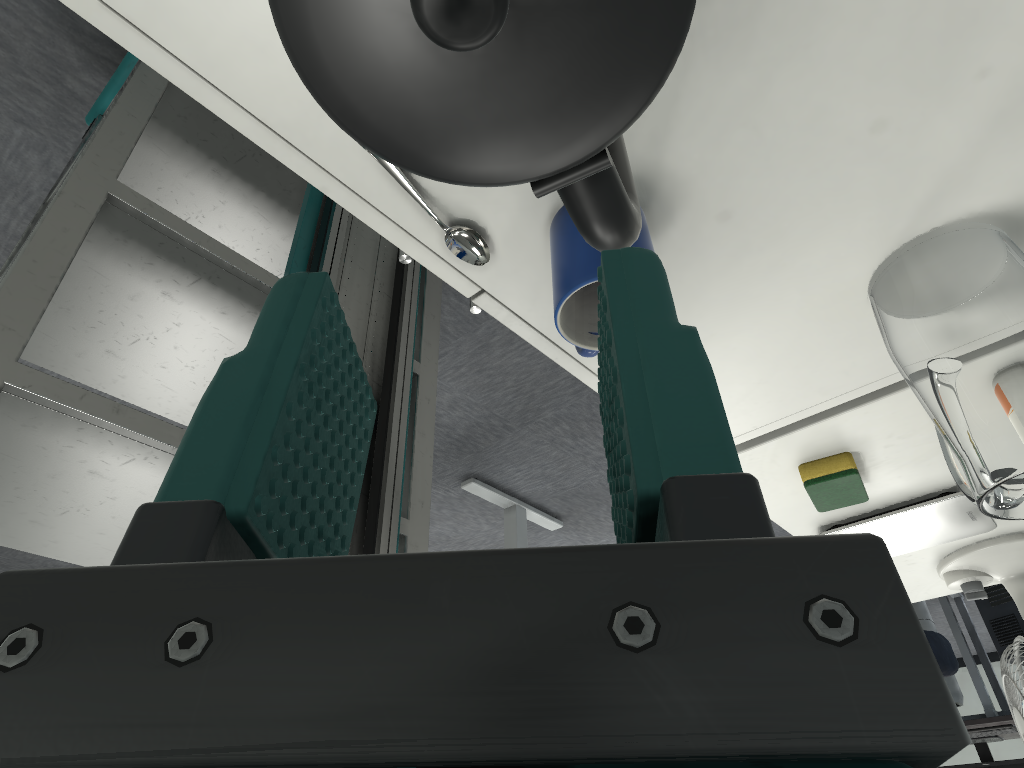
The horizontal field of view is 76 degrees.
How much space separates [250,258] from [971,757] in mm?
6144

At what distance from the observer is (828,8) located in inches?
15.38

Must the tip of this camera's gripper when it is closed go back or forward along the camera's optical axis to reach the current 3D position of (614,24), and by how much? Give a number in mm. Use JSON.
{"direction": "forward", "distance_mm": 49}

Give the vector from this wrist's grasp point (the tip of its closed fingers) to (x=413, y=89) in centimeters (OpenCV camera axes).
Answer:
(-2.2, -7.7, 6.1)

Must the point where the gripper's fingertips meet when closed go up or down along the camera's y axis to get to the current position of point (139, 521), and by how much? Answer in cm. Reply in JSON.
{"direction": "down", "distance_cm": 2.6}

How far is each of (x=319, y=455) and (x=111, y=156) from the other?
2.632 feet

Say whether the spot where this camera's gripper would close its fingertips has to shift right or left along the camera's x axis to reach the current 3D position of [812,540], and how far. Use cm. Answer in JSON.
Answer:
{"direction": "right", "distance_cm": 3.7}

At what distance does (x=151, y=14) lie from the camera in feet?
1.26

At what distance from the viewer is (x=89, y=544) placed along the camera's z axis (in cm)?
82.8

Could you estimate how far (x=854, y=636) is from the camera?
5.8cm

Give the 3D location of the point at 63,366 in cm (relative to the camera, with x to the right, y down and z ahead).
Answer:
(-65.3, -2.5, 95.1)

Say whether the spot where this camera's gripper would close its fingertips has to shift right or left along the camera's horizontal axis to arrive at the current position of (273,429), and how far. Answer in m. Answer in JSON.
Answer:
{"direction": "left", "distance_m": 0.027}

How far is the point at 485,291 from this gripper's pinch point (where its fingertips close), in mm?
453

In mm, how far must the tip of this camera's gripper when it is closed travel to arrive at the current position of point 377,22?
103

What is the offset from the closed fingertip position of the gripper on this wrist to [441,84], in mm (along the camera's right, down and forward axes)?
(-13, -78, 60)

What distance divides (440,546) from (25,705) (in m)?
3.18

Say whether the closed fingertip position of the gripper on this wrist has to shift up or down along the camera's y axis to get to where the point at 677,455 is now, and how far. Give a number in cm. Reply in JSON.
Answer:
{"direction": "down", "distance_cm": 1.8}

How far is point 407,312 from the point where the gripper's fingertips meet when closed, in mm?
861

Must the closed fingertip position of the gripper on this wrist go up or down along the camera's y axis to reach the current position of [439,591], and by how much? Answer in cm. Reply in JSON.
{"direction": "down", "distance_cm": 3.0}

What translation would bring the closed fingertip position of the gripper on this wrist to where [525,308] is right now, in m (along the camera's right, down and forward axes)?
(0.019, -0.059, 0.462)
